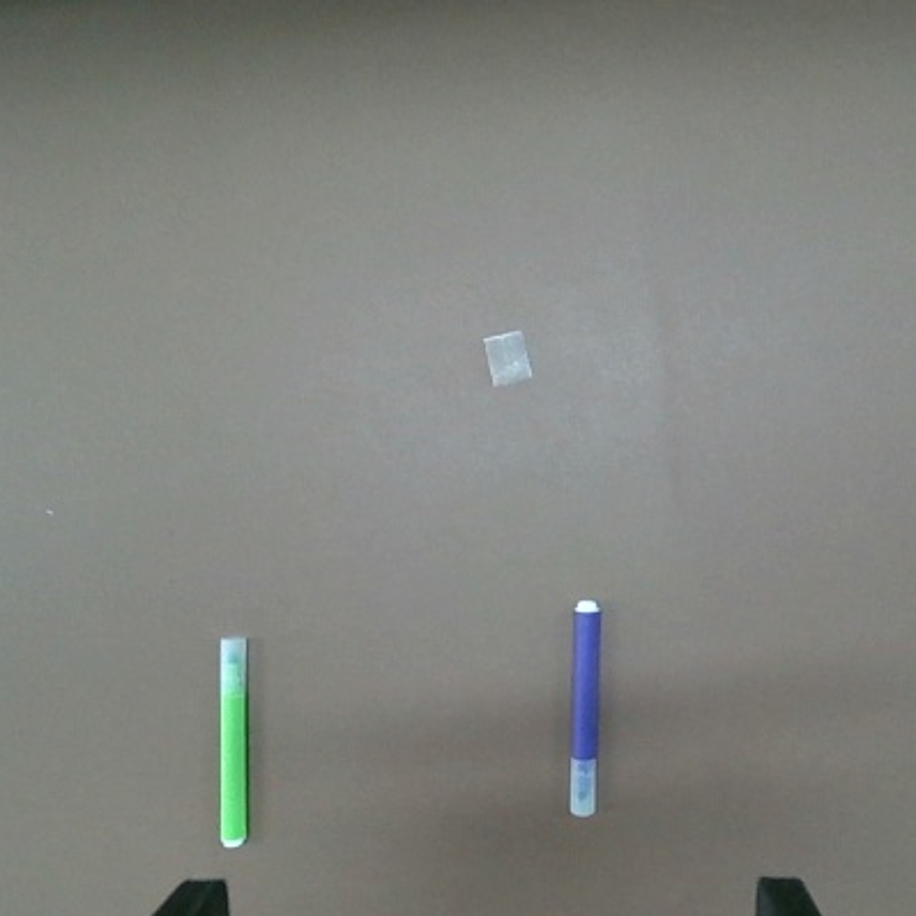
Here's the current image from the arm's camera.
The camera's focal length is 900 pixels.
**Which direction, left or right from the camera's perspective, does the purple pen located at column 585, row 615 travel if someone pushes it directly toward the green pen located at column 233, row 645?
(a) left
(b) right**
(a)

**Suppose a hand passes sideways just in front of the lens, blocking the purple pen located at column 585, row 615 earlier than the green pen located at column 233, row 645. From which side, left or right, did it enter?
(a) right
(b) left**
(a)

